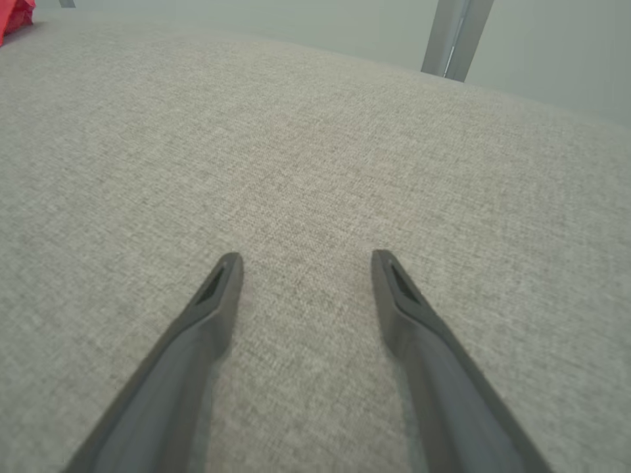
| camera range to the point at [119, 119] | 17 centimetres |
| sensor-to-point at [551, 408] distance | 8 centimetres |
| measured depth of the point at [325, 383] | 8 centimetres |
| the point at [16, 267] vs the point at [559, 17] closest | The point at [16, 267] |
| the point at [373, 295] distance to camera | 10 centimetres |
